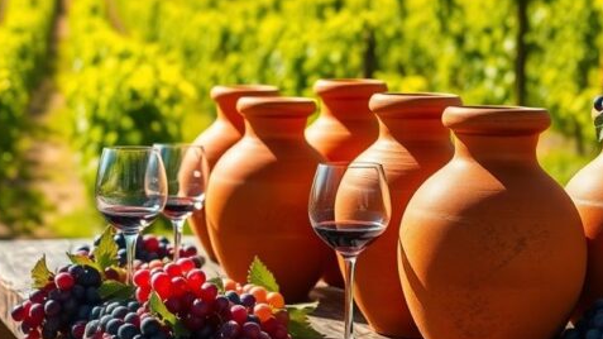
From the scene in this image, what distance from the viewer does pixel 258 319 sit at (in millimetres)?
2439

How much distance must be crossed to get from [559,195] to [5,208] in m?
9.89

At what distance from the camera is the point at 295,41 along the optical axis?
14.4 meters

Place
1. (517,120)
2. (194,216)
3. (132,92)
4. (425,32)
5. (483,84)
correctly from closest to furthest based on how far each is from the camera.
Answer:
1. (517,120)
2. (194,216)
3. (132,92)
4. (483,84)
5. (425,32)

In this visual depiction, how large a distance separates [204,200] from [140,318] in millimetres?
825

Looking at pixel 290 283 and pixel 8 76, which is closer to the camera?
pixel 290 283

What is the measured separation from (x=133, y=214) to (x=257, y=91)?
881 millimetres

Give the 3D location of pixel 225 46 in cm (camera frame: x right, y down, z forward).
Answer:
(-127, -207, 2180)

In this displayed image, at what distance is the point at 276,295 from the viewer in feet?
8.61

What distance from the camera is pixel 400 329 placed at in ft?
9.05

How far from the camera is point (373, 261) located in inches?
105

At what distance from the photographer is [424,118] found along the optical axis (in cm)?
270

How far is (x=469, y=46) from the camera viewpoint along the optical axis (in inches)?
600

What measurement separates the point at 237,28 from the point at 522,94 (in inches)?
439

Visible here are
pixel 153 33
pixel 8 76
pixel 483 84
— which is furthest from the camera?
pixel 153 33

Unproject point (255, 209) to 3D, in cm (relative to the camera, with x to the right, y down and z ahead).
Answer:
(-10, 9, 299)

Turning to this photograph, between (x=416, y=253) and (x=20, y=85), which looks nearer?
(x=416, y=253)

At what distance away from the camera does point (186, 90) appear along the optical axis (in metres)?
10.1

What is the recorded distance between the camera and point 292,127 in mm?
3048

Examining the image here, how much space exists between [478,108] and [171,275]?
0.67m

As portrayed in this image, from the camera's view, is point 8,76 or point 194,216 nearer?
point 194,216

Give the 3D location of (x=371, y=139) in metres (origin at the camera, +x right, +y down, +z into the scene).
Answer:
(0.17, -0.07, 3.13)

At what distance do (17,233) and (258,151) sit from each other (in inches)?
363
